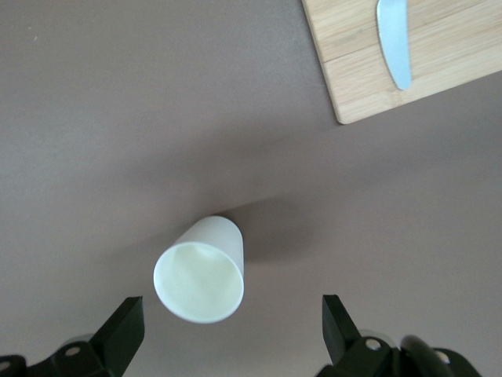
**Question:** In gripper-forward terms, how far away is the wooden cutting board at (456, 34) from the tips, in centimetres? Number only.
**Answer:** 9.6

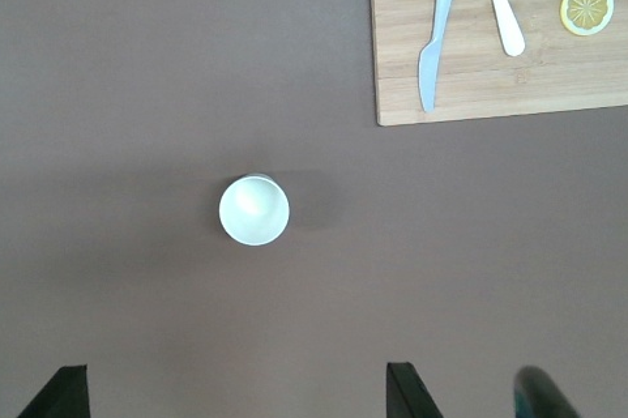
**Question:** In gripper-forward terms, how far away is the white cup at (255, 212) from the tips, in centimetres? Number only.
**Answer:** 41.8

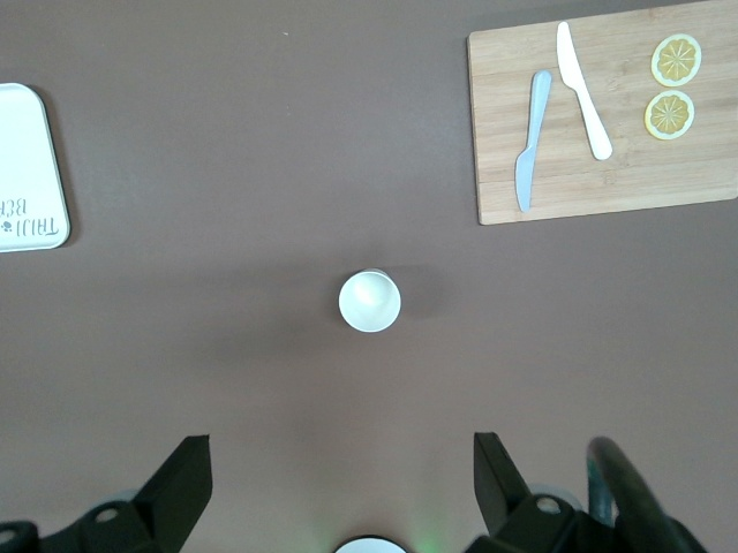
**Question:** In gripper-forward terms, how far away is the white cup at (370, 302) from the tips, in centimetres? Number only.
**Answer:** 41.7

